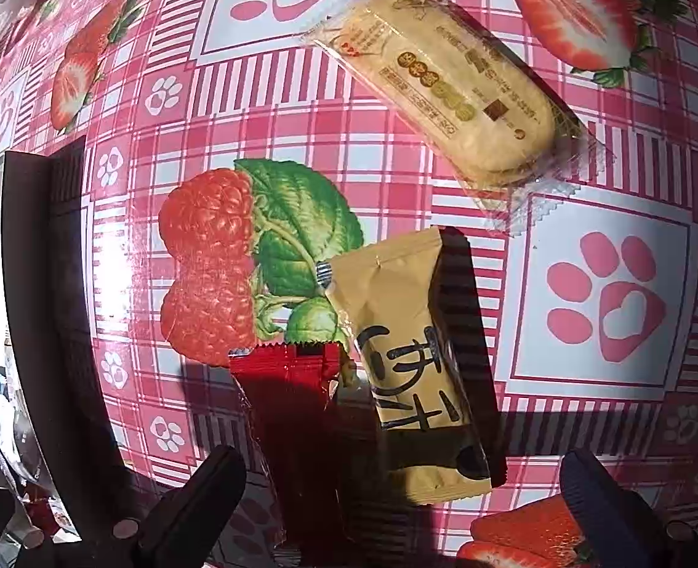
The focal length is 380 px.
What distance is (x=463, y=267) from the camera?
0.418 ft

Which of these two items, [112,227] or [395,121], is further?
[112,227]

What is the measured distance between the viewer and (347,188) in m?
0.135

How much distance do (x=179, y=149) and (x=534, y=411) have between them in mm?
184

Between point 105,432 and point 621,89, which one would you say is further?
point 105,432

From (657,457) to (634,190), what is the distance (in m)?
0.116

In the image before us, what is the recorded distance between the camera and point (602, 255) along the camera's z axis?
0.115 metres

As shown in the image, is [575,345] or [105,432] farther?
[105,432]

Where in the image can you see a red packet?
(298, 443)

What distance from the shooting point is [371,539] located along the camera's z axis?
14.6 cm

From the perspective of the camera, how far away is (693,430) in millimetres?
106

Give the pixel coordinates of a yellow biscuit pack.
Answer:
(452, 84)

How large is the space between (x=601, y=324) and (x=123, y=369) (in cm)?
21.9

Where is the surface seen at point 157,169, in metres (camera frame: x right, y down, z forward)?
(-0.088, -0.054, 0.154)

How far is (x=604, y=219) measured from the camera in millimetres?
113

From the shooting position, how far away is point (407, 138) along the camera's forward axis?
0.420 ft

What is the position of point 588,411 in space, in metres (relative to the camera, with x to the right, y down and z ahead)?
(0.093, 0.047, 0.120)

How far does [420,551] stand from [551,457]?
0.077m

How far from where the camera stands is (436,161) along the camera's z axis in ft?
0.414
